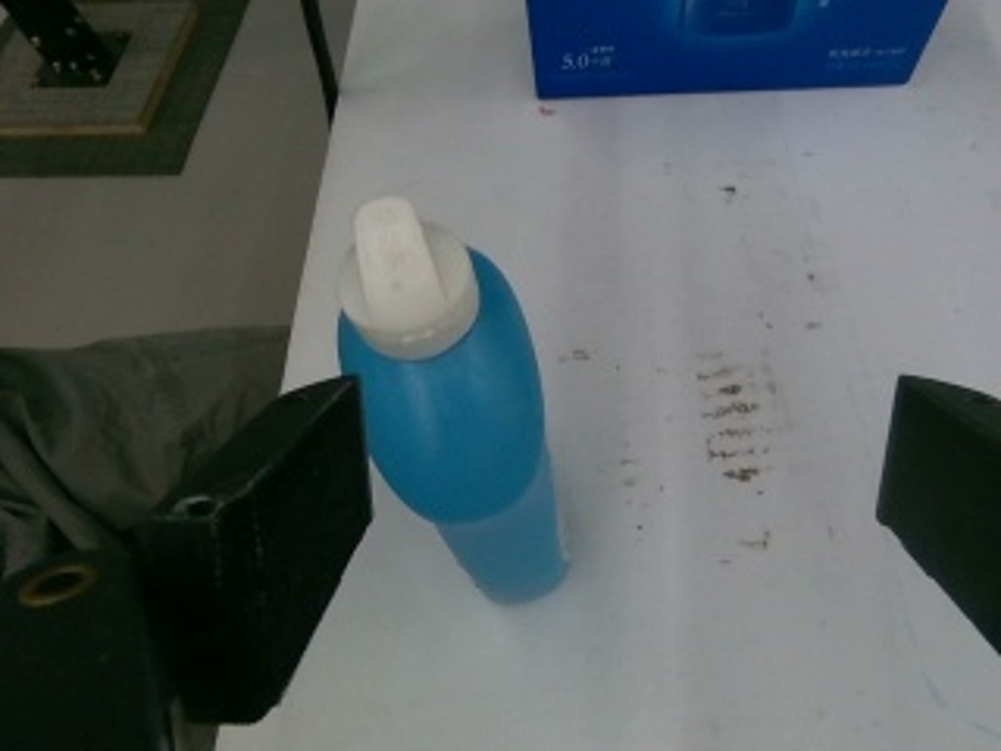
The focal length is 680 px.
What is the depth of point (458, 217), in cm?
41.3
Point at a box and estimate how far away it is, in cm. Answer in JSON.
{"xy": [611, 45], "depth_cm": 41.8}
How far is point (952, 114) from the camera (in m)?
0.429
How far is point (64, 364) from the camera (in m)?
0.478
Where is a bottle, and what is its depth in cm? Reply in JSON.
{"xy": [436, 348], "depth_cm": 16.4}
